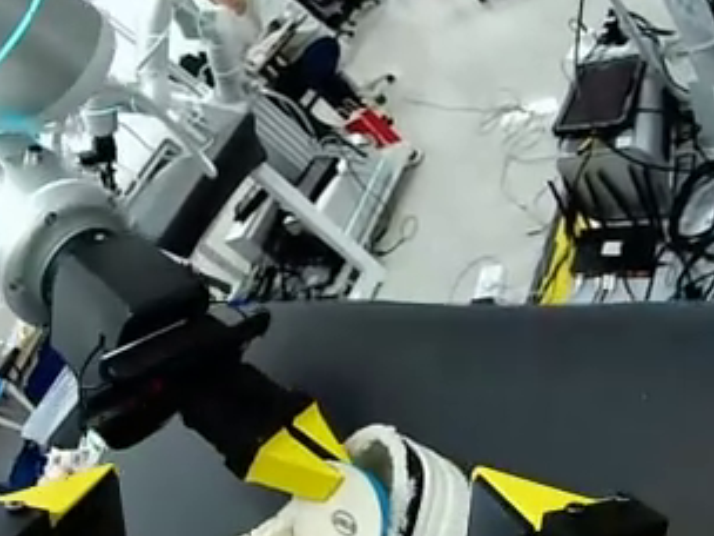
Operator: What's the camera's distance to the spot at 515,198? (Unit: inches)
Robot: I'd estimate 62.4 in.
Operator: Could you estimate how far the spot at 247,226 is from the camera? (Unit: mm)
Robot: About 2240 mm.
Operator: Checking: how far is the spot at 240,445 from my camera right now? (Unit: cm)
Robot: The depth is 20.2 cm.
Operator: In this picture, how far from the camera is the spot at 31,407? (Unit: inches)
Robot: Maybe 137.1 in.
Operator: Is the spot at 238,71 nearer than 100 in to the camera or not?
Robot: Yes.
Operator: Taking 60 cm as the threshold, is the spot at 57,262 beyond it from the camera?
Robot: No.
